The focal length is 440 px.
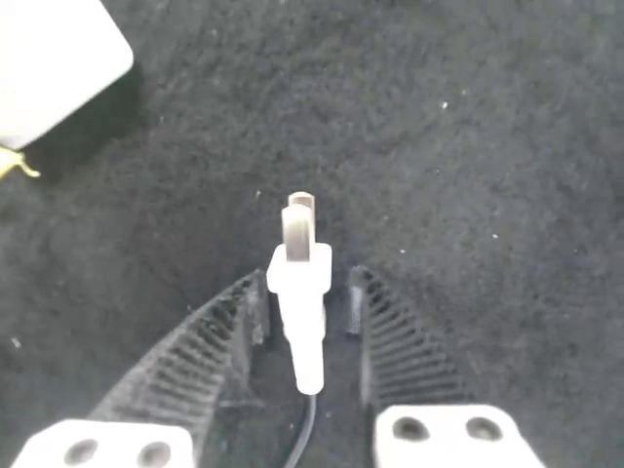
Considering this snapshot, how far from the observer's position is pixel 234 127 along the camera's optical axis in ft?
0.377

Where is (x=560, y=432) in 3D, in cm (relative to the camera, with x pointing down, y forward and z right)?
(6.0, 12.9, 7.4)

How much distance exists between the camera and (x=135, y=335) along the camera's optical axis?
0.124 meters

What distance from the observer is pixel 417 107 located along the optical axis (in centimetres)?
11.5

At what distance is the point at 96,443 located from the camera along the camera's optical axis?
72mm

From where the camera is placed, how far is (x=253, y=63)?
11.2 centimetres

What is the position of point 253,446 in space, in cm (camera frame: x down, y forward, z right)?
(6.3, 12.9, -1.5)

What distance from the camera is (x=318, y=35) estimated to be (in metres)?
0.112

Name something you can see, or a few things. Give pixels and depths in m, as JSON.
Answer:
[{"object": "white two-prong plug", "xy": [303, 332], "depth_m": 0.110}]

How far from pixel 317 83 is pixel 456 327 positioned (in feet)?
0.250

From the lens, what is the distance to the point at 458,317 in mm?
124

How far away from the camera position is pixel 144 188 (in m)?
0.117

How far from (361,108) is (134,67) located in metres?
0.058

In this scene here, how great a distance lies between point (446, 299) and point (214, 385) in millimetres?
68

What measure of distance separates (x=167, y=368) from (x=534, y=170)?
0.336ft
